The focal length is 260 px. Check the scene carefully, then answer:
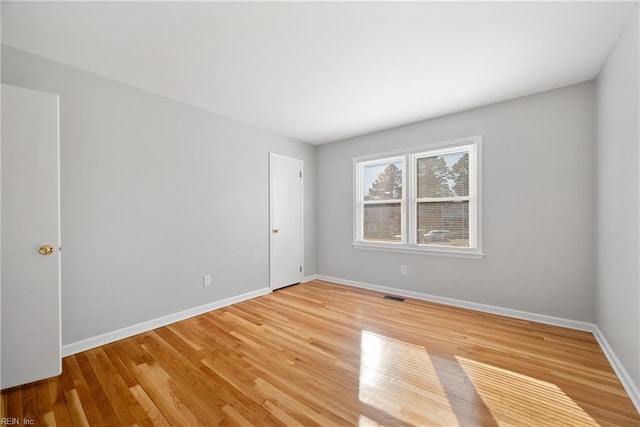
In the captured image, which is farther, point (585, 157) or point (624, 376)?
point (585, 157)

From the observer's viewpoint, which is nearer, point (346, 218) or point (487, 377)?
point (487, 377)

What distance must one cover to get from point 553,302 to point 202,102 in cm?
444

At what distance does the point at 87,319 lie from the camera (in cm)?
230

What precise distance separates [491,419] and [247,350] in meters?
1.81

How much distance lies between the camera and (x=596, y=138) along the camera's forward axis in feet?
8.11

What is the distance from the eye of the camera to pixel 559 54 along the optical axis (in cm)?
212

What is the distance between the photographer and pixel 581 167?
257cm

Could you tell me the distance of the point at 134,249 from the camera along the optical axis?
103 inches

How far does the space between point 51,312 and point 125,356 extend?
649 mm

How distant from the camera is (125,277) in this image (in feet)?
8.34

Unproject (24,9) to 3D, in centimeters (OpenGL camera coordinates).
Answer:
(-190, 131, -165)

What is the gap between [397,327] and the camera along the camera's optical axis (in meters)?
2.70

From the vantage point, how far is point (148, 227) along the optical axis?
2.71 m

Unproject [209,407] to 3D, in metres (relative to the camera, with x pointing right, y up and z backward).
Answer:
(-0.69, -1.21, -1.60)

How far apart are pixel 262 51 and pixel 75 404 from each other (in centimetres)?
278

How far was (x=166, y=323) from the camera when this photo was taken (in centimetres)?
279

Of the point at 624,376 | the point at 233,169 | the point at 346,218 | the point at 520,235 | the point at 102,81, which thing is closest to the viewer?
the point at 624,376

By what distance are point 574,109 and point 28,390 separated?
5157 millimetres

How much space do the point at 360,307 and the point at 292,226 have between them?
1752mm

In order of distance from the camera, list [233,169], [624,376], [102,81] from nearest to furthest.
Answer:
[624,376]
[102,81]
[233,169]

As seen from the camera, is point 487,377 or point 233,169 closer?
point 487,377

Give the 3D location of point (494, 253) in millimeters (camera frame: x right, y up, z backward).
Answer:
(2064, -473, -3037)
